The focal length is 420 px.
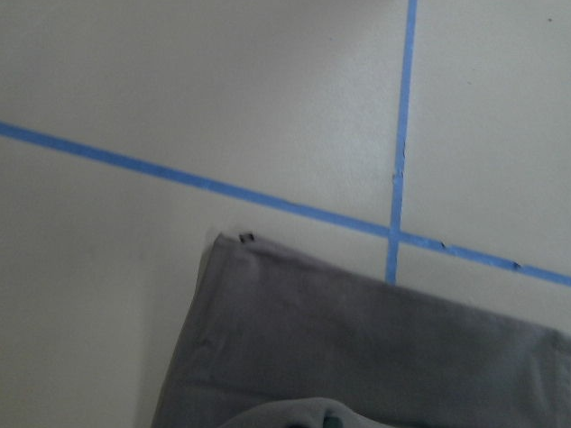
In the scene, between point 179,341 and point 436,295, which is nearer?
point 179,341

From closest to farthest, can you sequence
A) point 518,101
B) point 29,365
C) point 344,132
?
1. point 29,365
2. point 344,132
3. point 518,101

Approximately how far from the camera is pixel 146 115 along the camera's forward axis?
1.125 feet

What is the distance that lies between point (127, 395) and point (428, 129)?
347 mm

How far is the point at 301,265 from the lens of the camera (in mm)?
338

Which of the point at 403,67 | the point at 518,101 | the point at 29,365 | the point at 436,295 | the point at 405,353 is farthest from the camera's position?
the point at 518,101

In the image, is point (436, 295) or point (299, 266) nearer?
point (299, 266)

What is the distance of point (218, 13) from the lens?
38.8 cm

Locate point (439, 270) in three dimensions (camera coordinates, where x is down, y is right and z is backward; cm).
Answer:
(5.0, 13.7, -37.1)

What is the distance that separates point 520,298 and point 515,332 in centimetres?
3.2

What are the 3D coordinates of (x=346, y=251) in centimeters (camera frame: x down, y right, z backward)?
(3.2, 5.2, -35.4)

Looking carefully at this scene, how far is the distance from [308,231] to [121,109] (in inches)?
7.14

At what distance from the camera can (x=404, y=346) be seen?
0.342 metres

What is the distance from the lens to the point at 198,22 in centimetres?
38.0

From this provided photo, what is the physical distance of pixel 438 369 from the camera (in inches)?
13.55

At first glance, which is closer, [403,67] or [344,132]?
[344,132]

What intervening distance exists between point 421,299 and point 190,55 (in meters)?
0.291

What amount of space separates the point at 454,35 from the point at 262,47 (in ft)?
0.724

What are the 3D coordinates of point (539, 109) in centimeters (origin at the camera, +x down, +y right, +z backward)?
(-11.6, 28.1, -46.2)

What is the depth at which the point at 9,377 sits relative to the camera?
0.268 meters

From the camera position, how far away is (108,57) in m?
0.349

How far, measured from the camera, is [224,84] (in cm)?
36.9

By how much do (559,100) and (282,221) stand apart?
0.366 m
